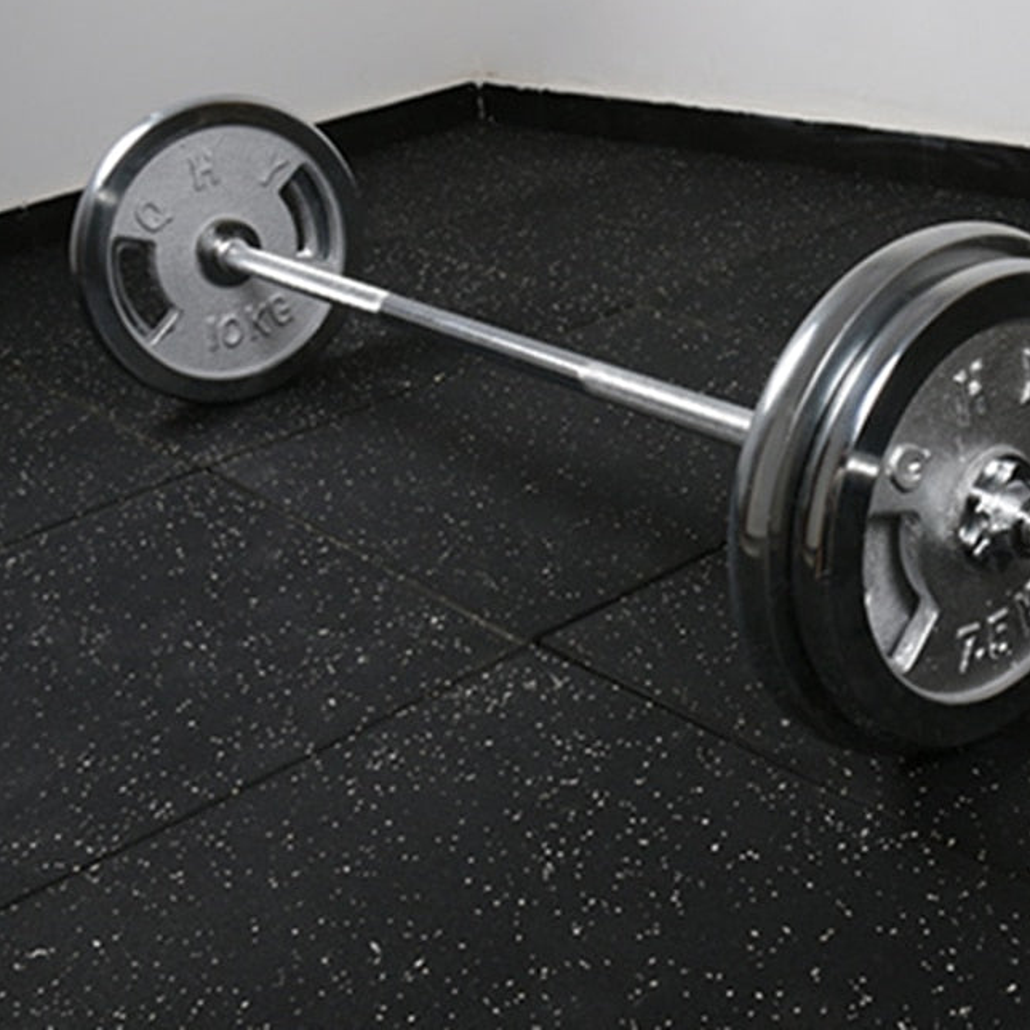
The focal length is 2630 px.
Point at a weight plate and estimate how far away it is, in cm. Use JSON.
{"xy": [826, 482], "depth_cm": 141.3}
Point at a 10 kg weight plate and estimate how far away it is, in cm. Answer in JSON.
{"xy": [179, 227], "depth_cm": 208.6}
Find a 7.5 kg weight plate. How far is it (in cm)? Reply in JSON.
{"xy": [912, 482], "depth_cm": 145.8}
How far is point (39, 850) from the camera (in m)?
1.55
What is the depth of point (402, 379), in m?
2.17
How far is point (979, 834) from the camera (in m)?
1.49
